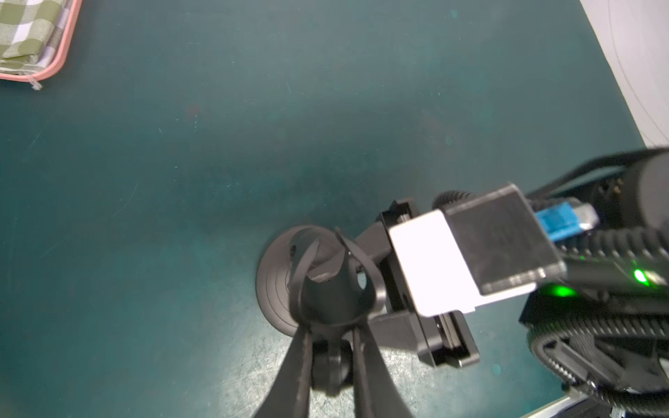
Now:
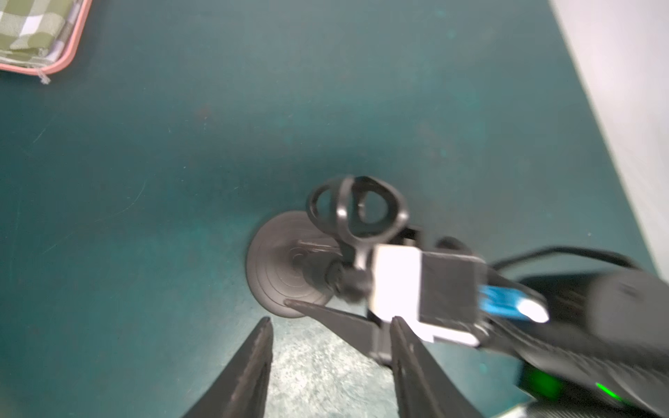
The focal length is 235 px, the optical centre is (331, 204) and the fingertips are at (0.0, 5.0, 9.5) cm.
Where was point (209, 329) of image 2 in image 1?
[212, 337]
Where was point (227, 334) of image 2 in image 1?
[231, 342]
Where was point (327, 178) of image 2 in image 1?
[324, 171]
